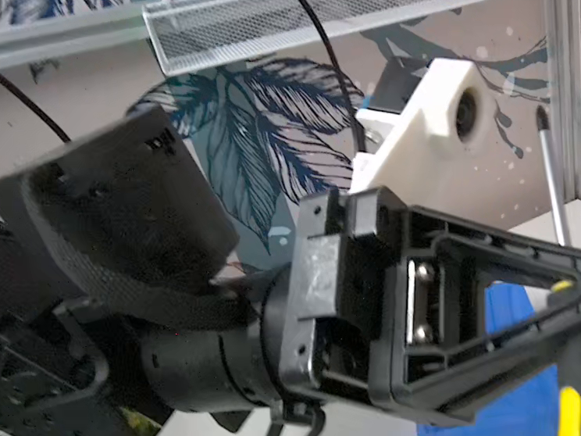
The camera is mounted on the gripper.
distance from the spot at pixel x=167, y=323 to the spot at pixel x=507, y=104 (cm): 70.2
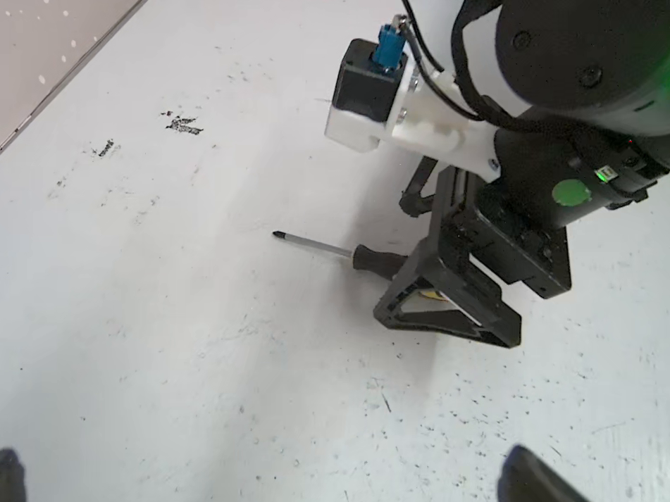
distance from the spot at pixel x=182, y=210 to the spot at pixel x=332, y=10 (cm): 34.9
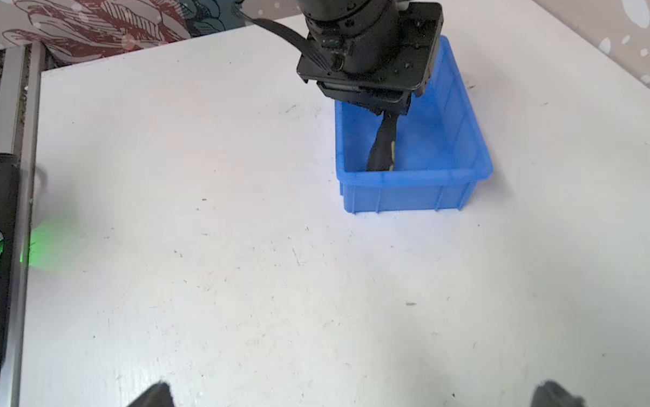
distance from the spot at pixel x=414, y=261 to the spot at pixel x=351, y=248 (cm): 5.7
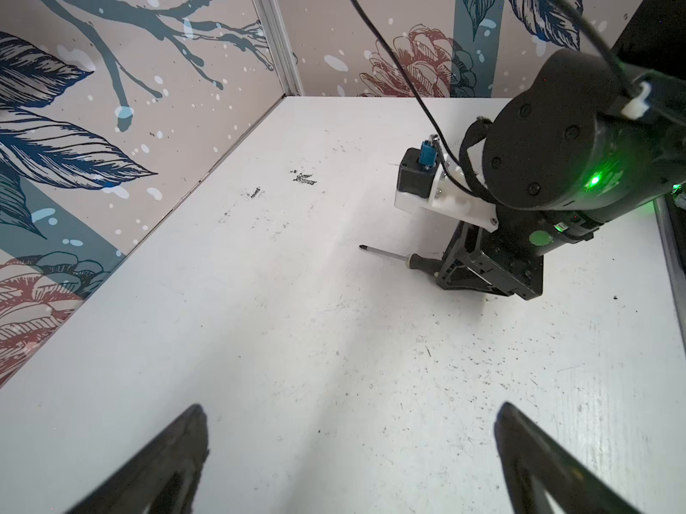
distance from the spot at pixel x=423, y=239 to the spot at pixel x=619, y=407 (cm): 23.5
